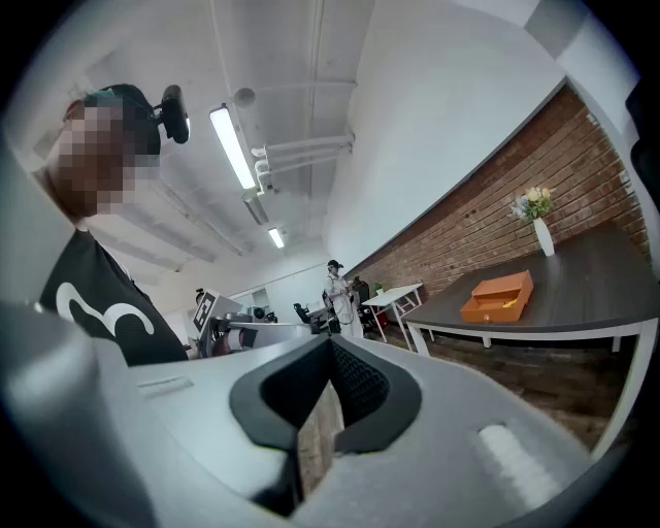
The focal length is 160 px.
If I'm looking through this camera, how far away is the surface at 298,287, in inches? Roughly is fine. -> 193 inches.
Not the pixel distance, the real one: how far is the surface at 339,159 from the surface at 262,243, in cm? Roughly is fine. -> 358 centimetres.
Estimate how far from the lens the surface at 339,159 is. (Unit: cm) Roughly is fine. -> 229 centimetres.
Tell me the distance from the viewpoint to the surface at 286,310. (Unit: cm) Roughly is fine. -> 467 centimetres.
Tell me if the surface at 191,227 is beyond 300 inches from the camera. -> No.
